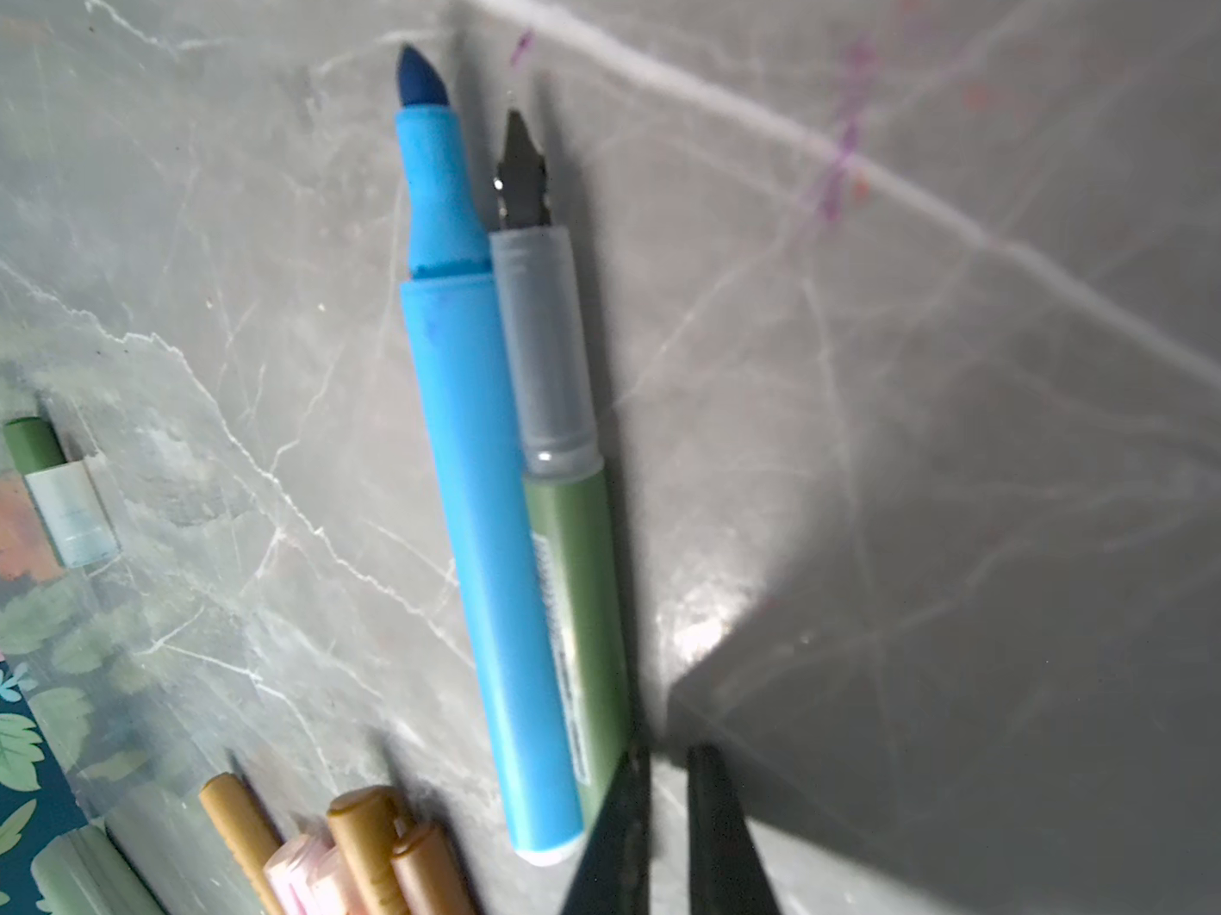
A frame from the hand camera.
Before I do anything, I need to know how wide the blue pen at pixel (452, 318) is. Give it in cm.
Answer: 1.3 centimeters
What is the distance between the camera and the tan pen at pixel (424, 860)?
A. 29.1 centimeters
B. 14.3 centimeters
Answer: B
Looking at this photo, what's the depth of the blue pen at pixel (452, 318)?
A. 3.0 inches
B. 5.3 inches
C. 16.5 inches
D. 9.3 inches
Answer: A
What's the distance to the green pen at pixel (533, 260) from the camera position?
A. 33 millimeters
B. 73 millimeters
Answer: B
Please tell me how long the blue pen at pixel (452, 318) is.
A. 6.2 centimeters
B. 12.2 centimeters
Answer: B
